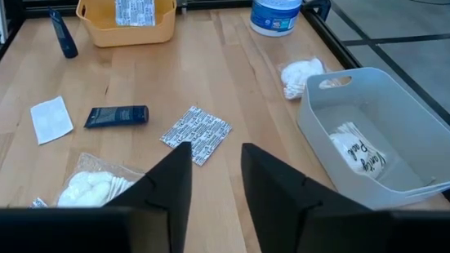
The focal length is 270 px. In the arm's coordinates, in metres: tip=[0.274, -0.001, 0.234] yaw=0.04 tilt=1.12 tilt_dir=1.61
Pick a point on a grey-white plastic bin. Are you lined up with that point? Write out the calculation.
Grey-white plastic bin: at (371, 102)
Where the gripper would land if lowered straight down: below the image
Error right in the image ≈ 0.283 m
Error up in the image ≈ 0.251 m
Image right, in the arm's axes = (cos(yaw), sin(yaw)) = (cos(0.04), sin(0.04)) = (0.999, 0.040)
Image up, in the arm's axes = (-sin(yaw), cos(yaw)) = (-0.040, 0.999)
Move = error right × image right + error up × image up = 0.283 × (0.999, 0.040) + 0.251 × (-0.040, 0.999) = (0.273, 0.262) m
Target = tip + move = (0.274, -0.001) + (0.273, 0.262) = (0.547, 0.261) m
Distance to move = √(0.273² + 0.262²) = 0.378 m
Lined up (within 0.02 m)? 0.378 ≥ 0.02, so no
